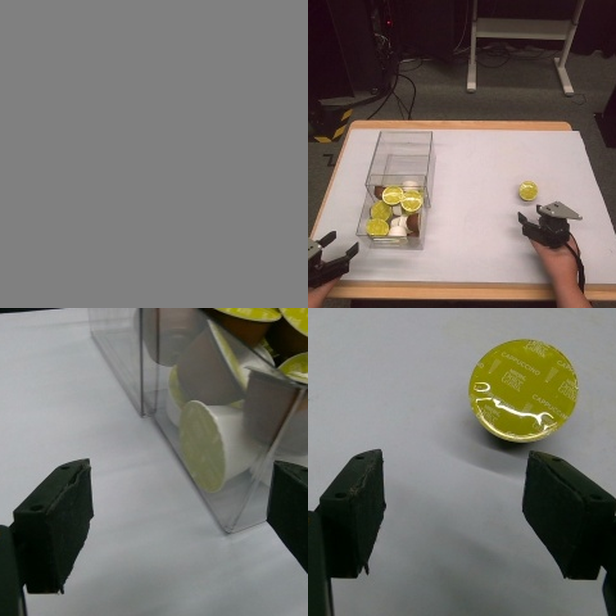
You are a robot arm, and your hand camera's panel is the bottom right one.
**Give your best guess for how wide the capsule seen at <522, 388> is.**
5 cm.

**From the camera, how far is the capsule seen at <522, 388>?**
14 cm.

